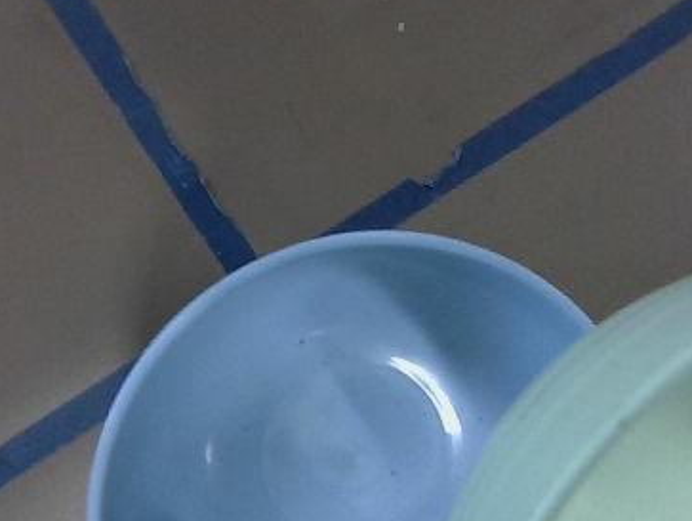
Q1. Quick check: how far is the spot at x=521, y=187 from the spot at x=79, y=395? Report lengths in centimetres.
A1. about 13.9 centimetres

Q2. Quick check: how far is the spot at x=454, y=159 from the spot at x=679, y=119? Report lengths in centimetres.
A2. about 6.9 centimetres

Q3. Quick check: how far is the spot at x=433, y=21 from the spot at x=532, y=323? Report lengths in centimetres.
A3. about 9.1 centimetres

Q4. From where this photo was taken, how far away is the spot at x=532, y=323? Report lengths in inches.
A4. about 8.5 inches

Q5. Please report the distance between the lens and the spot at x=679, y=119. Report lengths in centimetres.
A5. about 26.3 centimetres

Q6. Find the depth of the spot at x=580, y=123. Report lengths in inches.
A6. about 10.2 inches

